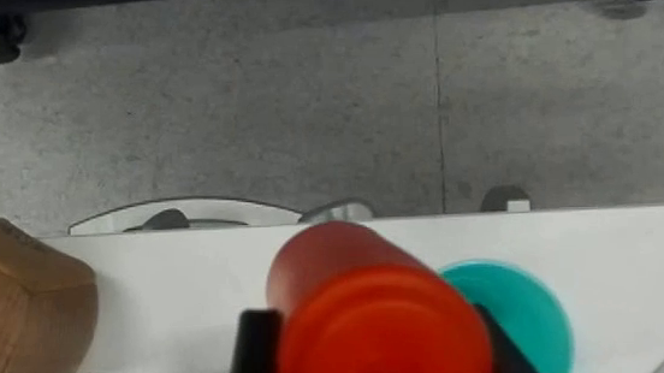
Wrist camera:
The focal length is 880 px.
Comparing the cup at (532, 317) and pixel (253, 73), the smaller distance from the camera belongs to the cup at (532, 317).
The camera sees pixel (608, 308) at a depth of 31.7 cm.
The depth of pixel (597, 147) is 79.2 cm.
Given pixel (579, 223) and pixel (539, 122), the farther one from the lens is pixel (539, 122).
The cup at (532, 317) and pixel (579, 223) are 7.3 cm apart.
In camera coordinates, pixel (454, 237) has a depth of 32.3 cm.
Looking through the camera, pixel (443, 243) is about 32.3 cm away.
